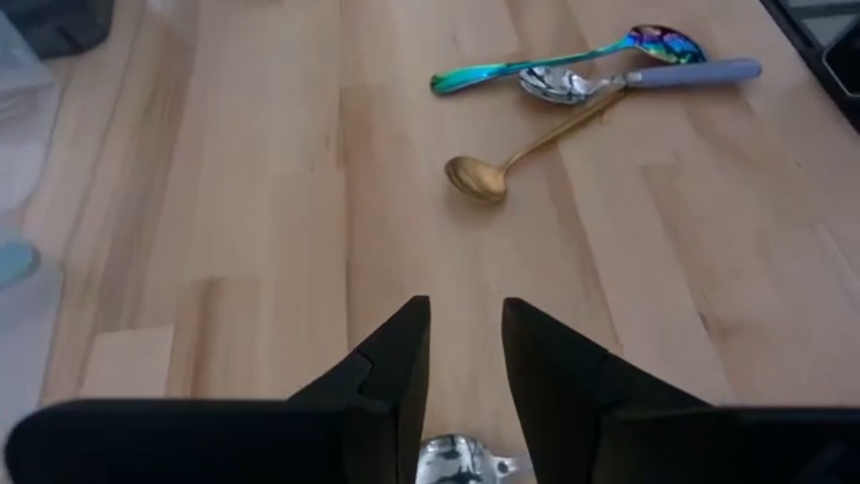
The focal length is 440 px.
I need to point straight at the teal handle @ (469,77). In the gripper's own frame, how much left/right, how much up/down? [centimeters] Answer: right 1.4 centimeters; up 6.3 centimeters
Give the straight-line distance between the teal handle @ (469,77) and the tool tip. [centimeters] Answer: 23.4 centimeters
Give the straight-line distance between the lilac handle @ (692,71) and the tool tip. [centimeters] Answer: 28.4 centimeters
